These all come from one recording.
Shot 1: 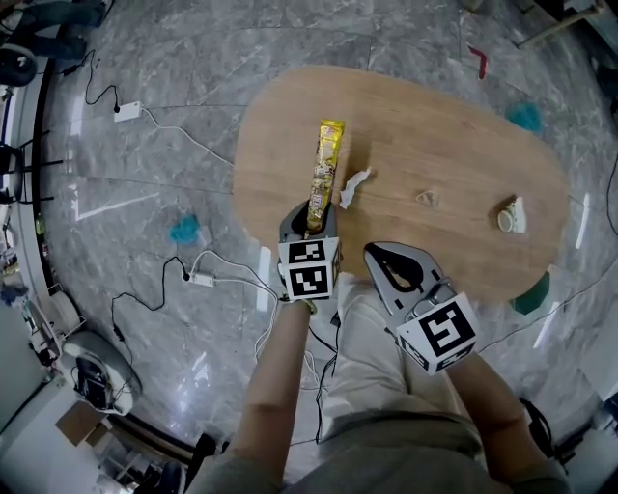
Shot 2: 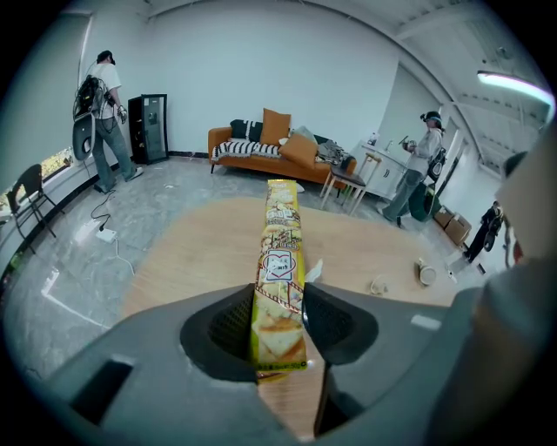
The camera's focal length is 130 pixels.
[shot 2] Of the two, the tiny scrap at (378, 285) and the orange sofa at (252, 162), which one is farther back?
orange sofa
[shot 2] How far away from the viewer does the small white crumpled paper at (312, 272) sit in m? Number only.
0.216
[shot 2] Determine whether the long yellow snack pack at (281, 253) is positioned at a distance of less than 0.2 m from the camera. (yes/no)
yes
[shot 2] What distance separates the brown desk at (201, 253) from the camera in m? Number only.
0.225
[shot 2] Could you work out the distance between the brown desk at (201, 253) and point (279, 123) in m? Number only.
1.826
